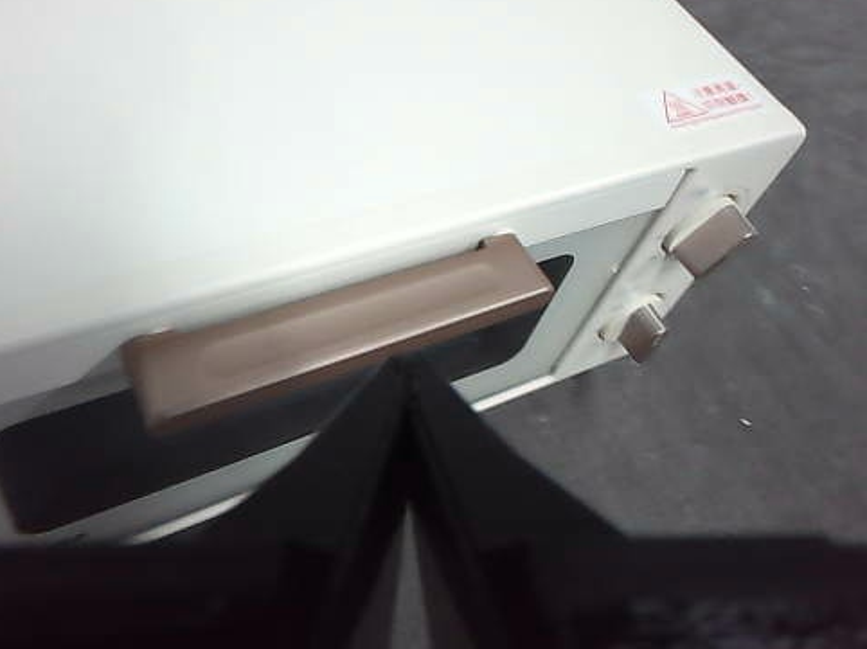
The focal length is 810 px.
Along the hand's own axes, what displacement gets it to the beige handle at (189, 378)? Left: 6.2 cm, down: 5.3 cm, forward: 9.6 cm.
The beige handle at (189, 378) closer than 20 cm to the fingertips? Yep.
